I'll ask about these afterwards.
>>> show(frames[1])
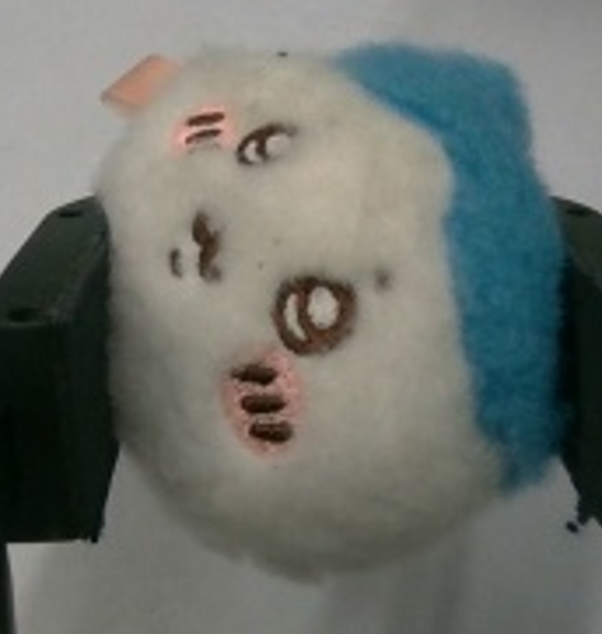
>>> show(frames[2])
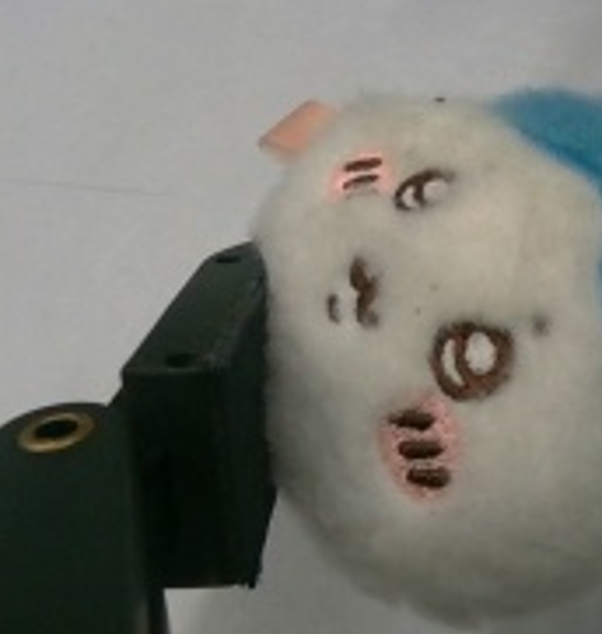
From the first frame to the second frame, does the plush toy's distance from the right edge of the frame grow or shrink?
Shrink.
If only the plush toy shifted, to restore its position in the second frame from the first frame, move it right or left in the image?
Right.
